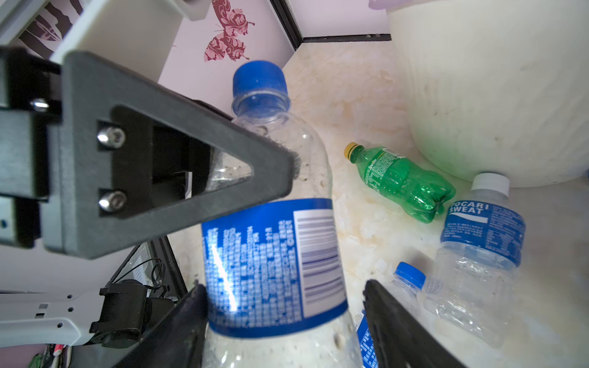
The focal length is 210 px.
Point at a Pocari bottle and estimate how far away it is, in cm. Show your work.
Location: (469, 286)
Edges: (461, 327), (497, 174)
Size in the image = sqrt((497 - 461)**2 + (327 - 174)**2) = 157 px
Physical size ~ 15.7 cm
Depth = focal length * physical size / size in the image = 210 * 15.7 / 157 = 21.0 cm
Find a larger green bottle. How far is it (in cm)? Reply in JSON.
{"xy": [414, 187], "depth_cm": 26.2}
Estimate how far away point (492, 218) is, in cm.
20.5
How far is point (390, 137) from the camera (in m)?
0.368
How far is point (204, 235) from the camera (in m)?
0.087
